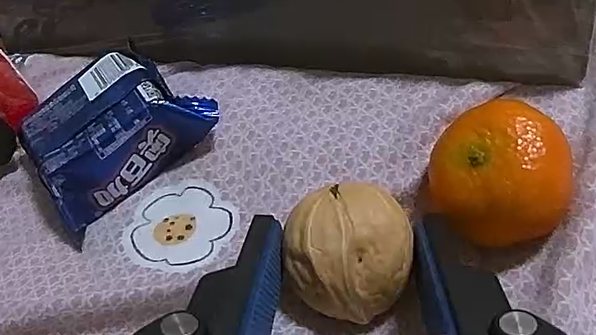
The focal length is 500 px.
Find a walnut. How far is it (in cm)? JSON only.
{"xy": [348, 252], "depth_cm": 10.6}
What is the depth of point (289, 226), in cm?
11.6
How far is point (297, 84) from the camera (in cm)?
18.1
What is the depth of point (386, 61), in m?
0.183
